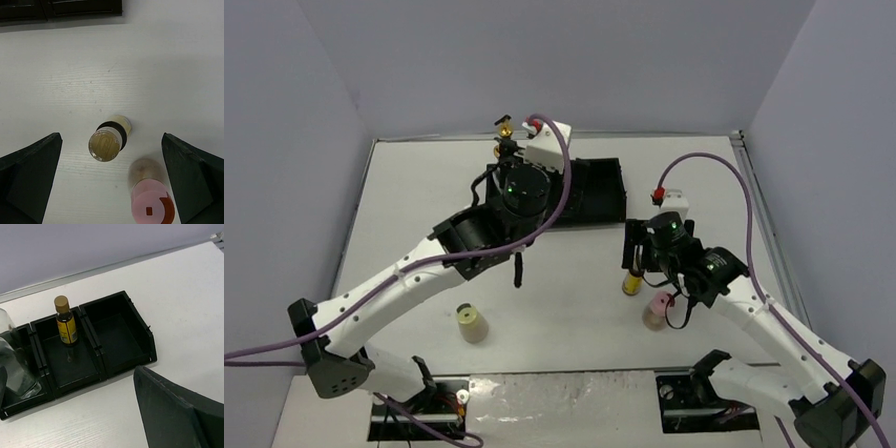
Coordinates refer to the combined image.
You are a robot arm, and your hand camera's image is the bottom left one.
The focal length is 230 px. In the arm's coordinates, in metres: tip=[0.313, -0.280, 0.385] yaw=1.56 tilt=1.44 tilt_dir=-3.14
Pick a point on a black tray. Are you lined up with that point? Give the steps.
Black tray: pixel (150, 352)
Where the gripper would land if it went straight down: (86, 446)
Offset right in the image ≈ 0.146 m
Offset up in the image ≈ 0.183 m
Image right, in the arm's axes = (cos(yaw), sin(yaw)) = (cos(1.56), sin(1.56)) = (0.011, 1.000)
Image up, in the arm's axes = (-sin(yaw), cos(yaw)) = (-1.000, 0.011)
Move = offset right × image right + offset up × image up = 0.146 × (0.011, 1.000) + 0.183 × (-1.000, 0.011) = (-0.181, 0.148) m
New position = tip + move = (0.313, -0.280) + (-0.181, 0.148) = (0.132, -0.132) m
Distance to move = √((-0.181)² + 0.148²) = 0.234 m
Lined up (within 0.02 m)? 0.234 ≥ 0.02, so no
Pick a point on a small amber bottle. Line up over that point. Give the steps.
Small amber bottle: pixel (64, 322)
Where the gripper would land if it went straight down: (86, 446)
Offset right in the image ≈ -0.041 m
Offset up in the image ≈ 0.231 m
Image right, in the arm's axes = (cos(yaw), sin(yaw)) = (cos(1.56), sin(1.56)) = (0.011, 1.000)
Image up, in the arm's axes = (-sin(yaw), cos(yaw)) = (-1.000, 0.011)
Move = offset right × image right + offset up × image up = -0.041 × (0.011, 1.000) + 0.231 × (-1.000, 0.011) = (-0.231, -0.038) m
New position = tip + move = (0.313, -0.280) + (-0.231, -0.038) = (0.082, -0.318) m
Distance to move = √((-0.231)² + (-0.038)²) = 0.234 m
Lined up before moving (within 0.02 m)? 0.234 ≥ 0.02, so no
